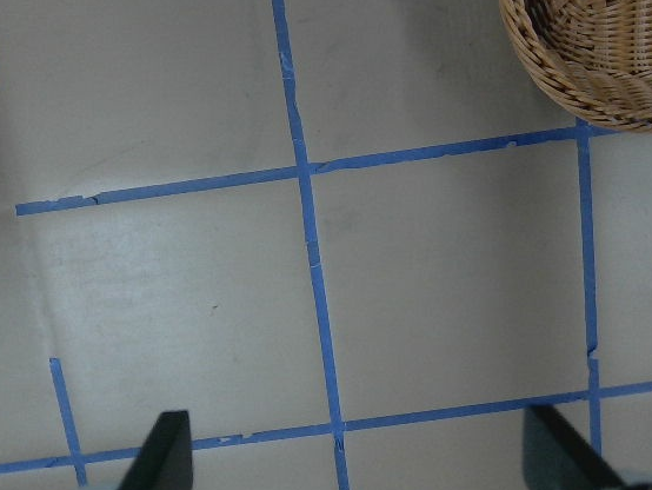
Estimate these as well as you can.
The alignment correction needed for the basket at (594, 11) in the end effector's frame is 20.7 cm to the right and 19.2 cm up.
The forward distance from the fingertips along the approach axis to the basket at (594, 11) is 28.9 cm.
